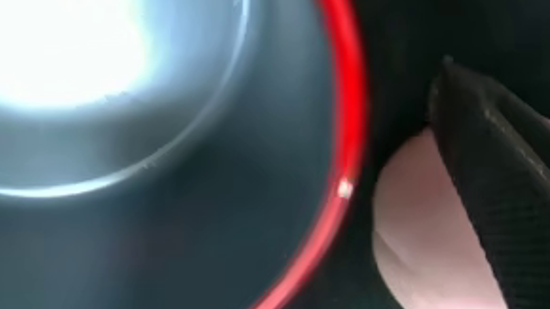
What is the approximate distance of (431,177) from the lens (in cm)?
17.2

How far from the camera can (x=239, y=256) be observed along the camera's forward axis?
14.1 cm

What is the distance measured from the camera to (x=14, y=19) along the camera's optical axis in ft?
0.484

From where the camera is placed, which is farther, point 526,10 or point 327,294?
point 327,294

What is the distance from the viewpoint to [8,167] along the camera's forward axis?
0.576ft

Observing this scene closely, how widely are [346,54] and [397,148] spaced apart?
9.9 centimetres

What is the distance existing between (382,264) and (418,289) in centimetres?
1.3

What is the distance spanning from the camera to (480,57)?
17.5 centimetres

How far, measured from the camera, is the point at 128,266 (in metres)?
0.162

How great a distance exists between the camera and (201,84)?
16.8 centimetres

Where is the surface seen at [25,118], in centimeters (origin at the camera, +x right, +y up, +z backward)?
(-7.1, 1.0, -16.6)

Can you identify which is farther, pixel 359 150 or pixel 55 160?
pixel 55 160

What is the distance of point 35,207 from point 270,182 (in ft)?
0.259

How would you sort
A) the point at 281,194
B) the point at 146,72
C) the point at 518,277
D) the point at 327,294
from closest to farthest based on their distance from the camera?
the point at 518,277 < the point at 281,194 < the point at 146,72 < the point at 327,294

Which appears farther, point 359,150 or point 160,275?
point 160,275

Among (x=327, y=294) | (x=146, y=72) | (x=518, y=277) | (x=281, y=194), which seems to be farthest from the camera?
(x=327, y=294)

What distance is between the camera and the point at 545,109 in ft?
0.618

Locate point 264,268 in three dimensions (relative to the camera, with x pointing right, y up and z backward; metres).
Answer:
(-0.003, -0.023, -0.131)

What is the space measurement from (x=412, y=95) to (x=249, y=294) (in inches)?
3.12

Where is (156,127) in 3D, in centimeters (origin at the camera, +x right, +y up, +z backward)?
(-3.4, 0.8, -17.5)

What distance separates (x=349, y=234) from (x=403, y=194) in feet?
0.139

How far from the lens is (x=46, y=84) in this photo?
160 millimetres

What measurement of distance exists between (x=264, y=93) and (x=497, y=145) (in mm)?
68
